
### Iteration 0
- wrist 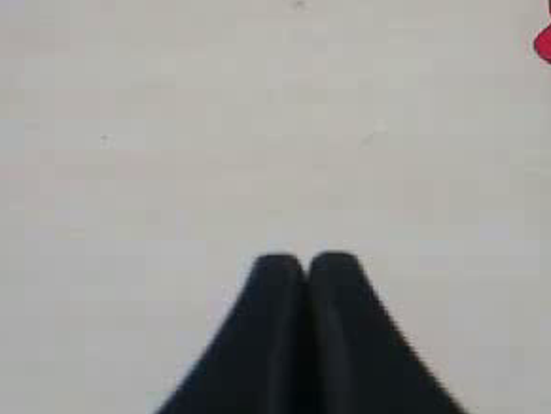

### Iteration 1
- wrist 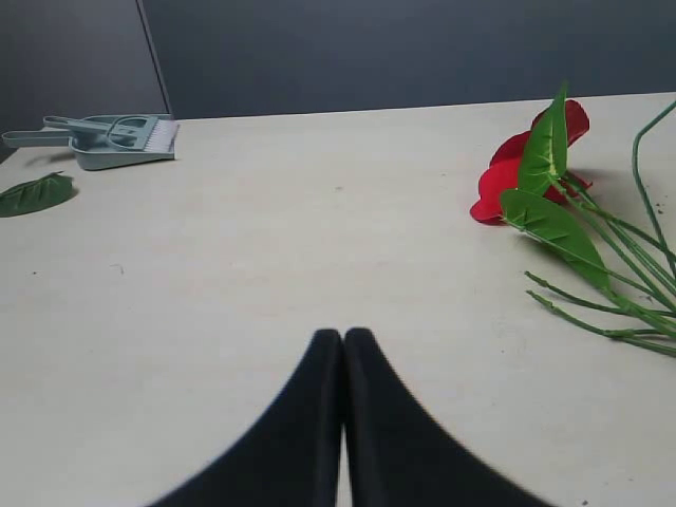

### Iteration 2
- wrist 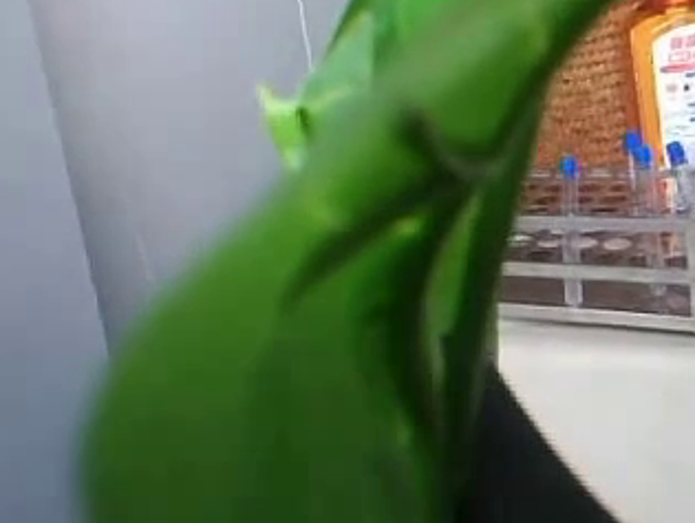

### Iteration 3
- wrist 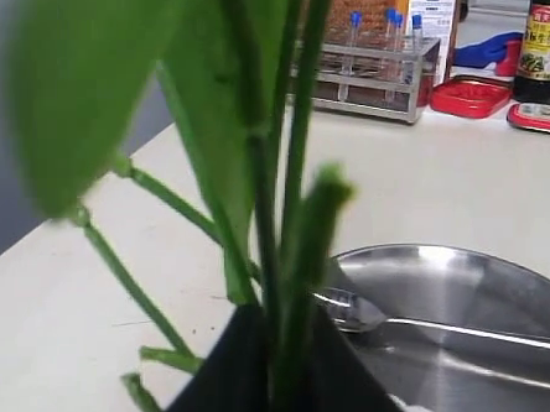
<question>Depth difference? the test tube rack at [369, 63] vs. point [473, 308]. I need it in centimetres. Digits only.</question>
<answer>35.4</answer>
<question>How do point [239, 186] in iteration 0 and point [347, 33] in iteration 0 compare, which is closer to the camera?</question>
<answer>point [239, 186] in iteration 0</answer>
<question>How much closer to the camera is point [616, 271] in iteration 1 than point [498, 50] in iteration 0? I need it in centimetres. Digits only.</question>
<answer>6.9</answer>
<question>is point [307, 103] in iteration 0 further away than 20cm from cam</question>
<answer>Yep</answer>
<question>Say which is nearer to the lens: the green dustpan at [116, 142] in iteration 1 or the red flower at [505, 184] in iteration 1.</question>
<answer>red flower</answer>
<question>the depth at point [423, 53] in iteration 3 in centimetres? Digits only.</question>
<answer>74.4</answer>
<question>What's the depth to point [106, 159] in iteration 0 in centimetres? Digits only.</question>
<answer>40.4</answer>
